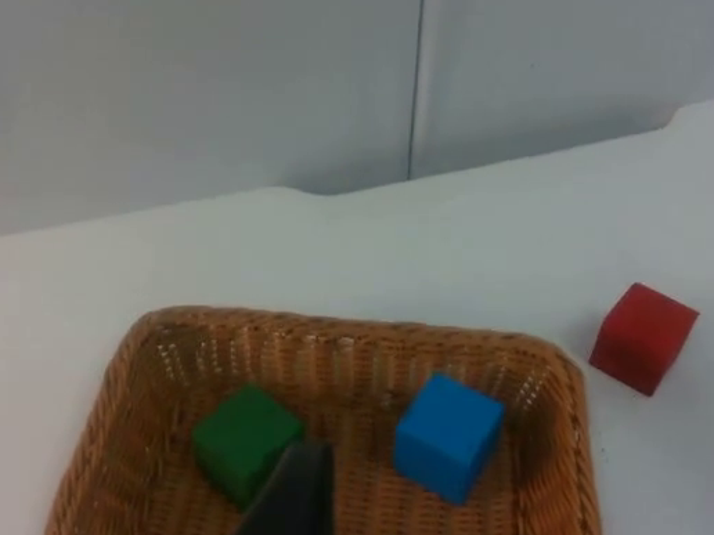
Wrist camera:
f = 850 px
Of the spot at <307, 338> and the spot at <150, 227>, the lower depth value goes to the spot at <307, 338>.
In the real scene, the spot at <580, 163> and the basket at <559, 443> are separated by 35.5 centimeters, point to point.
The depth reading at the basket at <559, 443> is 51.0 centimeters.
